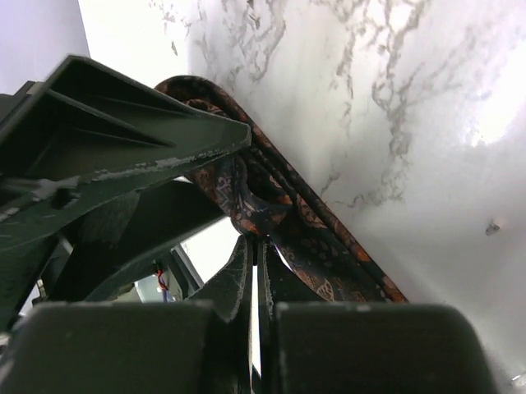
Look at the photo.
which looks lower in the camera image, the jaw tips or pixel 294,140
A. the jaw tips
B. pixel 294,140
A.
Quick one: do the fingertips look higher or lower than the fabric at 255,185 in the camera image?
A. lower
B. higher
A.
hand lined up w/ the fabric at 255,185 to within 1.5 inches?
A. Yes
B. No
A.
